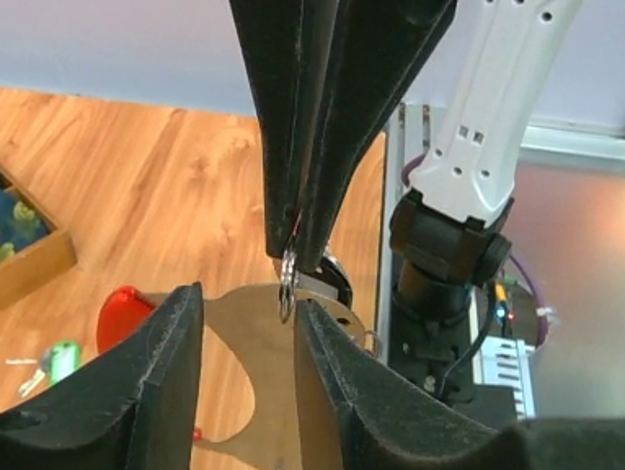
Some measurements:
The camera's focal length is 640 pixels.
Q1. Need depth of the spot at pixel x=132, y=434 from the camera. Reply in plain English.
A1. Estimated at 7.1 cm.

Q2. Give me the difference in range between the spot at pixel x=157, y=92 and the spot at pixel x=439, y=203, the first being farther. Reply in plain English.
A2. It's 35.8 cm farther away.

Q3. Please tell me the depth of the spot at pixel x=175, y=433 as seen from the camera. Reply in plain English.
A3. That's 9.9 cm.

